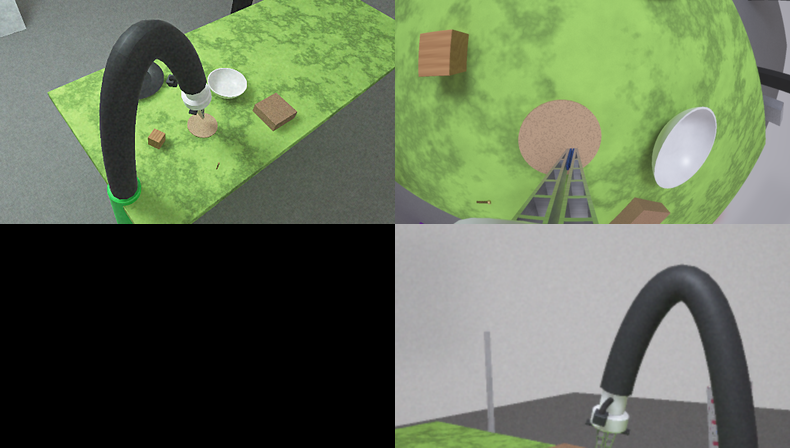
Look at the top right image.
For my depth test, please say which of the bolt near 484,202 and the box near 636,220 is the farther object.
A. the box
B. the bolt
A. the box
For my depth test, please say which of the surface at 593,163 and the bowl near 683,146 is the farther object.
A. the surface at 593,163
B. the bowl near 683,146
B. the bowl near 683,146
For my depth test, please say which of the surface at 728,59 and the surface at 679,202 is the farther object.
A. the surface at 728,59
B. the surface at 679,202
B. the surface at 679,202
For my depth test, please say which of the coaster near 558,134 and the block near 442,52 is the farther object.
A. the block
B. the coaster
B. the coaster
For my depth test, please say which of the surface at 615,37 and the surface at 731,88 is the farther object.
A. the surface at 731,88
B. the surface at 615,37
A. the surface at 731,88
